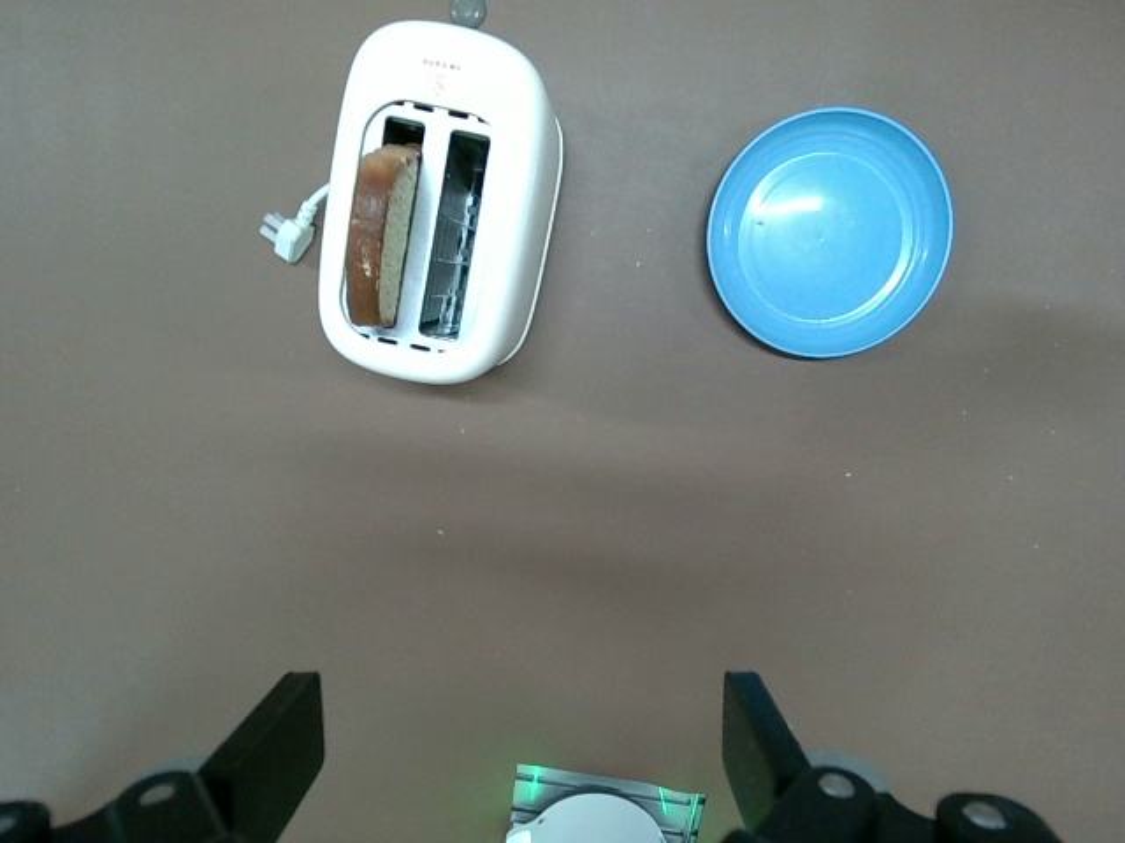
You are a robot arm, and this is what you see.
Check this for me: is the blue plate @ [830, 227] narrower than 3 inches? No.
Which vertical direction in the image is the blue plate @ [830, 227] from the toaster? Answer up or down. down
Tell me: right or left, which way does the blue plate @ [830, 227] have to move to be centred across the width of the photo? left
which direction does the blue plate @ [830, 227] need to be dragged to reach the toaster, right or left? left
